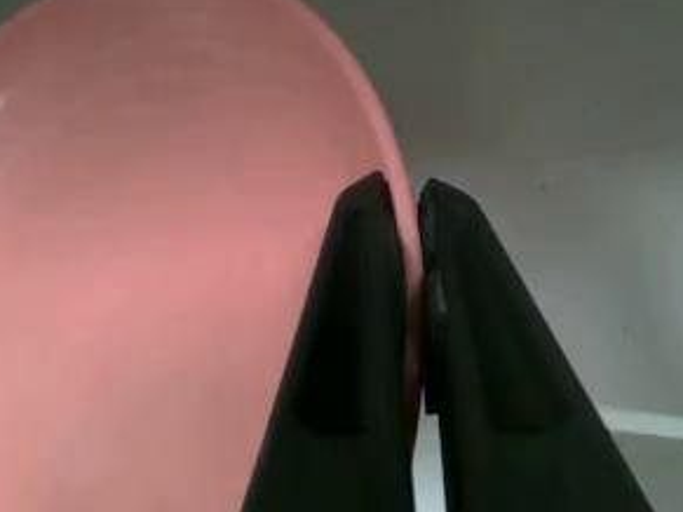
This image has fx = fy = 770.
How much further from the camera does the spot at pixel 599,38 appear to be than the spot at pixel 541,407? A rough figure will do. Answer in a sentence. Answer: It's 16 centimetres deeper.
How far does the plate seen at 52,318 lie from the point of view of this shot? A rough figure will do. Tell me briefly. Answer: 17 centimetres.
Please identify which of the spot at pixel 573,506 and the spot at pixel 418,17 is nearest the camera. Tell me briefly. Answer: The spot at pixel 573,506.
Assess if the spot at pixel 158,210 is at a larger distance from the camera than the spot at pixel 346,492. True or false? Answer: true
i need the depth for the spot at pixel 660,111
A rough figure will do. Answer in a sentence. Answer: It's about 22 centimetres away.
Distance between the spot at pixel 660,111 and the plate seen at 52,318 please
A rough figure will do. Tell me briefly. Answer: Close to 18 centimetres.
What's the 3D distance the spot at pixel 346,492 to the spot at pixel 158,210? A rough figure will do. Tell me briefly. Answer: Approximately 10 centimetres.
